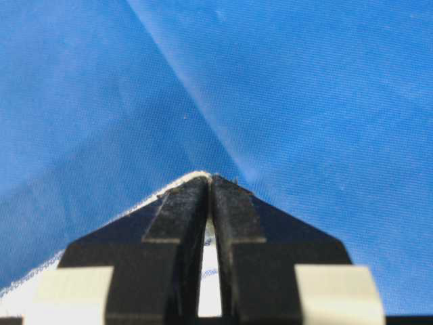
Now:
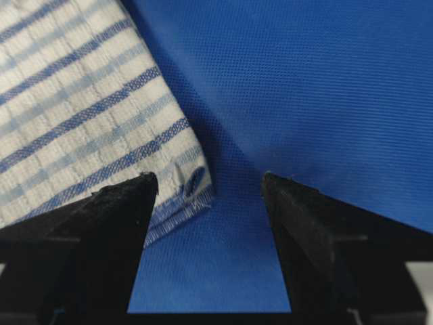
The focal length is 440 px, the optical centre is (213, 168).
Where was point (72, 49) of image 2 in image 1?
hidden
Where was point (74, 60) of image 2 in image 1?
hidden
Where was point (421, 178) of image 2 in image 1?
out of view
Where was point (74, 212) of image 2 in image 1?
on the gripper
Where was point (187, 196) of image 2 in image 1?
out of view
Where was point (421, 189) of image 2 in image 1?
out of view
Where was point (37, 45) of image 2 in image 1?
hidden
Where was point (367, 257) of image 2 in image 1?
on the gripper
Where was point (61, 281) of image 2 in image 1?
on the gripper
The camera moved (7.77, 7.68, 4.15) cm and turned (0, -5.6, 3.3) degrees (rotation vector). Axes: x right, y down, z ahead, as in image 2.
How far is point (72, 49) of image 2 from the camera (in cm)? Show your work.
Match in image 1: hidden, so can't triangulate
Depth by eye: about 19.3 cm
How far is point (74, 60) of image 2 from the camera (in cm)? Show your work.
Match in image 1: hidden, so can't triangulate
Depth by eye: about 19.2 cm
